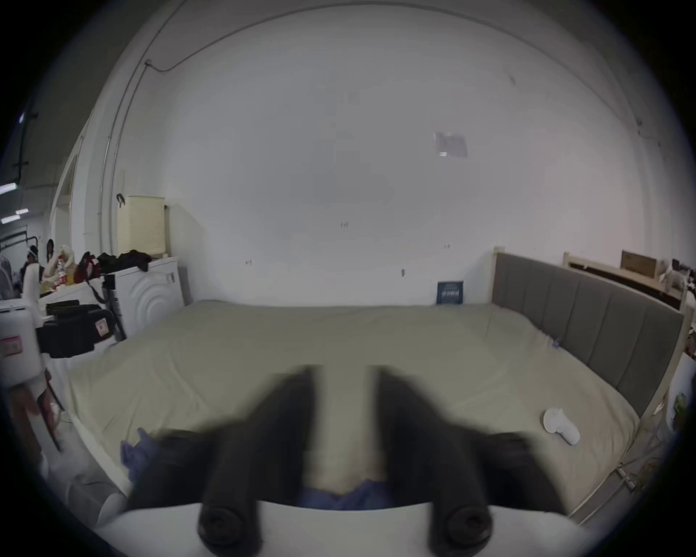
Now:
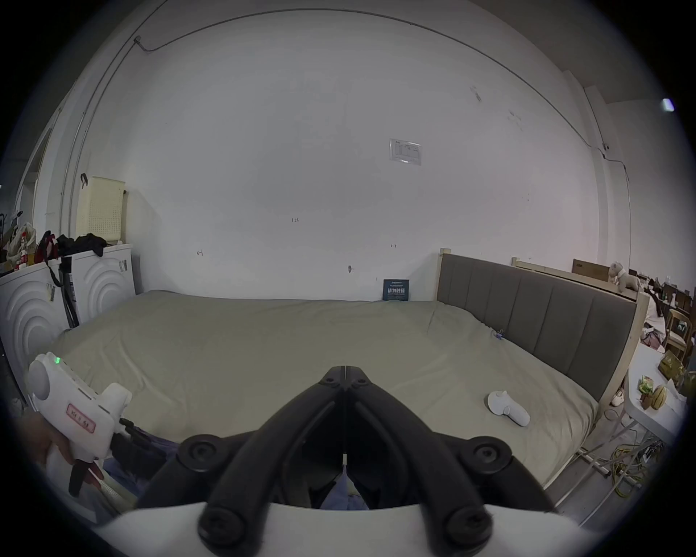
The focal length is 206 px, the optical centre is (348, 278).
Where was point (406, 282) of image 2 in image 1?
[460, 284]
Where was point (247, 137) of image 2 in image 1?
[284, 143]
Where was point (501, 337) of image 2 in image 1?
[558, 346]
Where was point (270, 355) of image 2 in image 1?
[327, 371]
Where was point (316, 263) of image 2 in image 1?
[368, 268]
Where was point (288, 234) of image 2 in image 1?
[337, 240]
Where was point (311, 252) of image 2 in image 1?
[362, 258]
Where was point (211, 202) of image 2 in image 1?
[255, 212]
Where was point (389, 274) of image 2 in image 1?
[443, 276]
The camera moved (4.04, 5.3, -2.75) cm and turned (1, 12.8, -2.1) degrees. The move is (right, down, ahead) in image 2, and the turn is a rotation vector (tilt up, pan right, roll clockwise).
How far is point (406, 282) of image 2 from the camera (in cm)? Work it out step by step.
Same point in image 1: (460, 284)
Lens distortion: too large to triangulate
Depth ≈ 131.8 cm
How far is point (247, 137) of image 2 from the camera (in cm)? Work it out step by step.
Same point in image 1: (284, 143)
Lens distortion: too large to triangulate
Depth ≈ 99.8 cm
